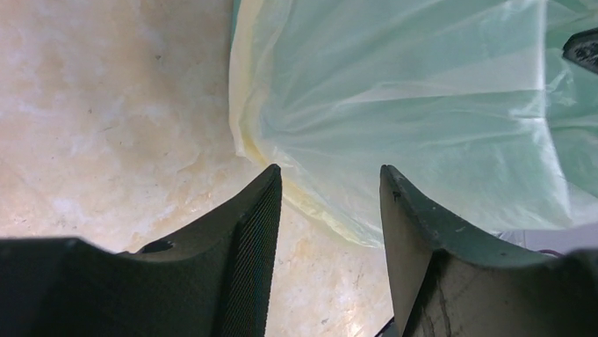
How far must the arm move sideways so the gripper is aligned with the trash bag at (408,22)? 3.6 cm to the right, more or less.
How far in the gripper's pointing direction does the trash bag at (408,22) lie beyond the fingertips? It's 6.8 cm.
